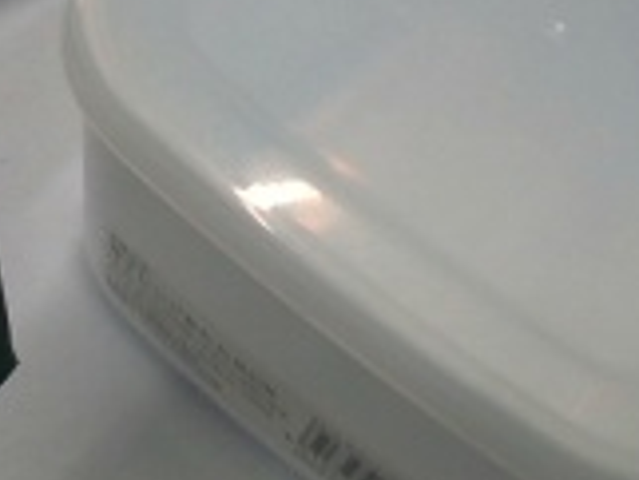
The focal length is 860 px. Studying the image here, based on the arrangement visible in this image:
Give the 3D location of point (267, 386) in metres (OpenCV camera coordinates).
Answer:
(-0.008, 0.023, 0.134)

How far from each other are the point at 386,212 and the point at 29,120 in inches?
3.91

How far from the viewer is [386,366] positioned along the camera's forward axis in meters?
0.101

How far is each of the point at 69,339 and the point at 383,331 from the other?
0.075m

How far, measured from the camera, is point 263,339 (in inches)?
4.94

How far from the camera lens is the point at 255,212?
10.3cm

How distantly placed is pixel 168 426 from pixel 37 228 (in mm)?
46

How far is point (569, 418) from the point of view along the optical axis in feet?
0.320

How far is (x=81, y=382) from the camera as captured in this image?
0.150m

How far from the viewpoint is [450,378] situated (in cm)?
9.9

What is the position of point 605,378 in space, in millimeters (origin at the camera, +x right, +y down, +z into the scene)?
(34, 16, 101)

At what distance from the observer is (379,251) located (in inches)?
4.04

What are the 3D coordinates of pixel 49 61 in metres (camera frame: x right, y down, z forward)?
(-0.058, -0.038, 0.185)

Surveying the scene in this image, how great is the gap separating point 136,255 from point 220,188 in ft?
0.118

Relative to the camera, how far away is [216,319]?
130 millimetres

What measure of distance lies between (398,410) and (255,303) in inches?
0.95

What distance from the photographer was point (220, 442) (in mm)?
151
